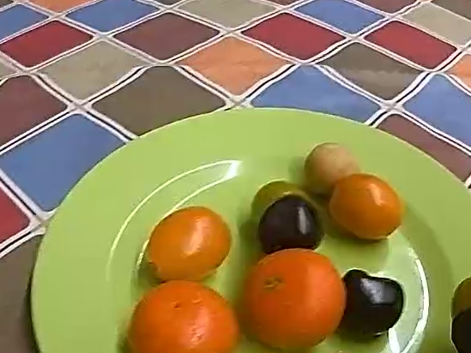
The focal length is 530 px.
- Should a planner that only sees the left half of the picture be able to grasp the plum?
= no
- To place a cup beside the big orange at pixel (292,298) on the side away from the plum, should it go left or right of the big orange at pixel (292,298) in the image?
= left
